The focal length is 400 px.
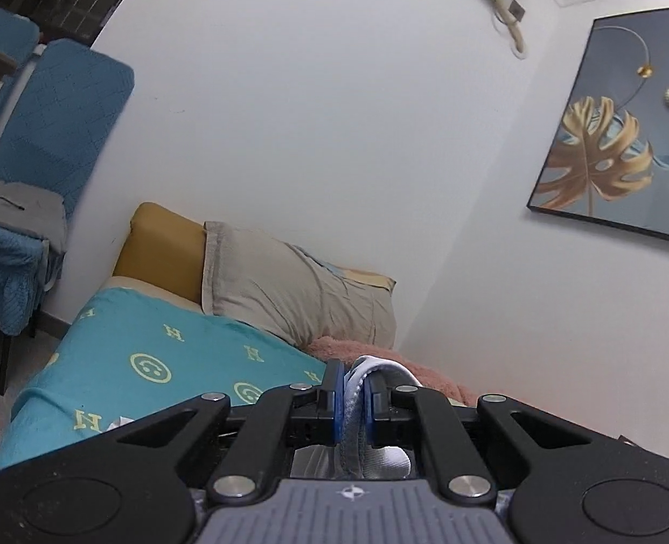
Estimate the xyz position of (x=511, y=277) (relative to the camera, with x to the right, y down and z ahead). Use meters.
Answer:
(0.607, 0.019, 1.287)

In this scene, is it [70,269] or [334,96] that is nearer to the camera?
[70,269]

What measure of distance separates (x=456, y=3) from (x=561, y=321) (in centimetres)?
132.5

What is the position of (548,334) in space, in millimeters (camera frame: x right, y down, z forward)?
(640, 189, 1075)

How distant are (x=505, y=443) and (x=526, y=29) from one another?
2034 millimetres

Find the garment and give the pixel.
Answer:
[353,427]

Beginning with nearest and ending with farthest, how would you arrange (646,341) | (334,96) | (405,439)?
1. (405,439)
2. (646,341)
3. (334,96)

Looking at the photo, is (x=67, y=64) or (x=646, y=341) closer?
(x=646, y=341)

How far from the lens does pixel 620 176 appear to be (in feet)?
3.25

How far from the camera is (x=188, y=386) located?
0.64m

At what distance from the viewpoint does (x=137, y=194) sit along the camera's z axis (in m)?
1.15

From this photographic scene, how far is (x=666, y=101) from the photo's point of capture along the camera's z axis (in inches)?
34.56

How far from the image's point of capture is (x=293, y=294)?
45.91 inches

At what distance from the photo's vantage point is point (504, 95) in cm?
153.3

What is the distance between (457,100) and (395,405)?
1613mm

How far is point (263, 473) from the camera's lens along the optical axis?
0.06 metres

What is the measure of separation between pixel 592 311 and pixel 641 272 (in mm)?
187

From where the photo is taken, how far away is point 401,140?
1.43m
